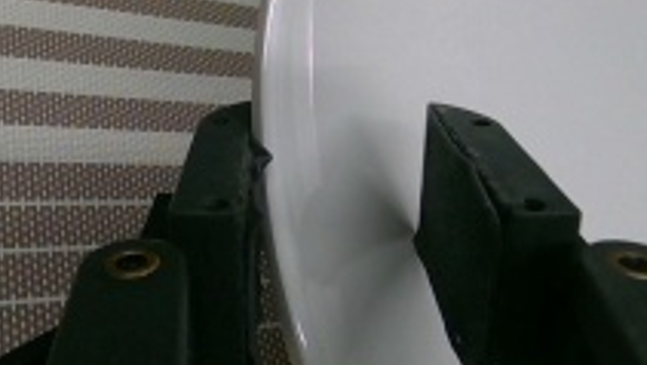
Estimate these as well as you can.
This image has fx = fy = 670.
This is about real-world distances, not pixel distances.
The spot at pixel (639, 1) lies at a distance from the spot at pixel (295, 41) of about 12.7 cm.
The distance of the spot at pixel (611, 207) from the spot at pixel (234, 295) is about 12.4 cm.
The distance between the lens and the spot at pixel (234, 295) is 7.7 cm.
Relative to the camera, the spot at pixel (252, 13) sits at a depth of 24.5 cm.
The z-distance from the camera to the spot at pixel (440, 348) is 9.8 cm.
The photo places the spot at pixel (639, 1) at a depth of 18.9 cm.
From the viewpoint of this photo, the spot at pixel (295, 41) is 10.8 cm away.
